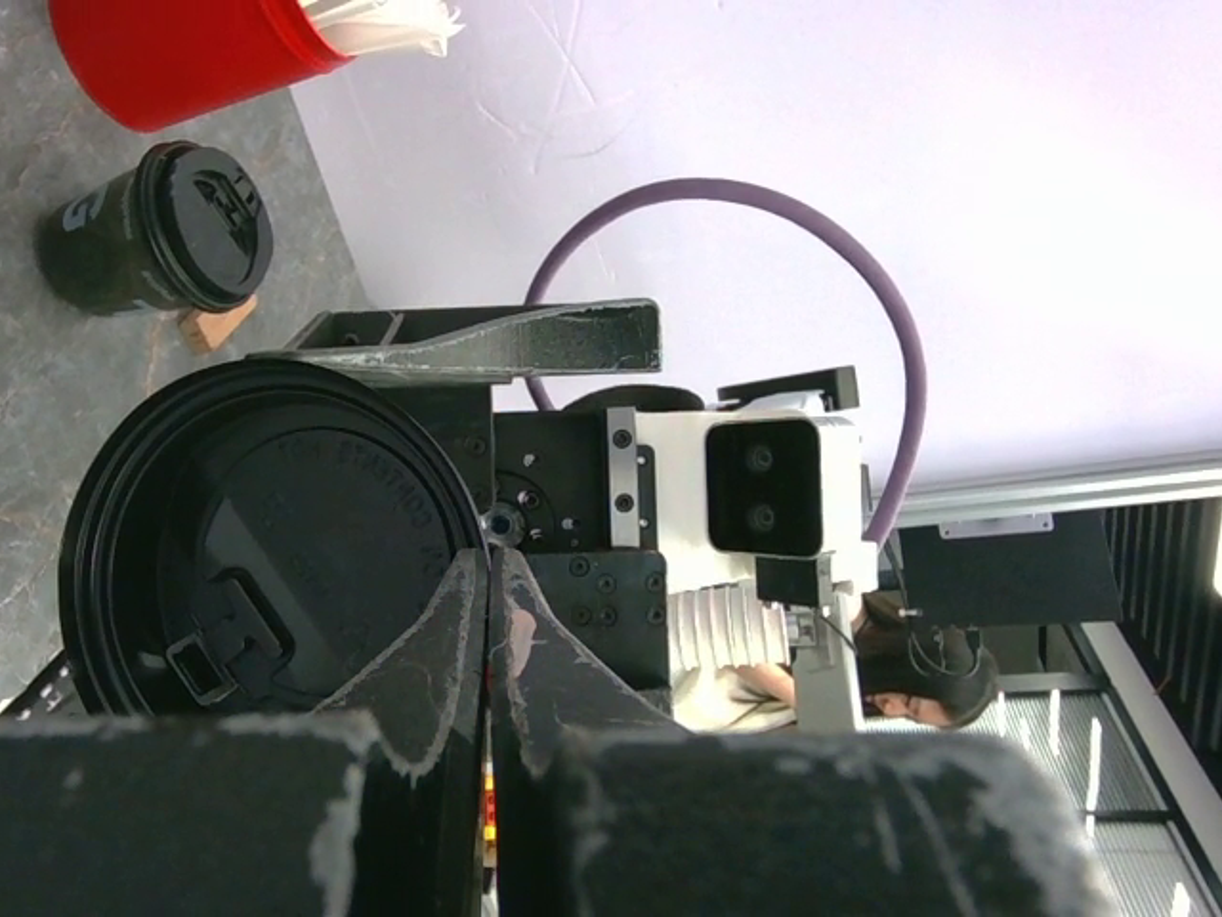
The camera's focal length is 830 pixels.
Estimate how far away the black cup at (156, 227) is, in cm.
44.2
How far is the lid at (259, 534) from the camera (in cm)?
17.6
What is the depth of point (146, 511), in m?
0.178
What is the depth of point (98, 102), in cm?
50.2
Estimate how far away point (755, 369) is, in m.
0.798
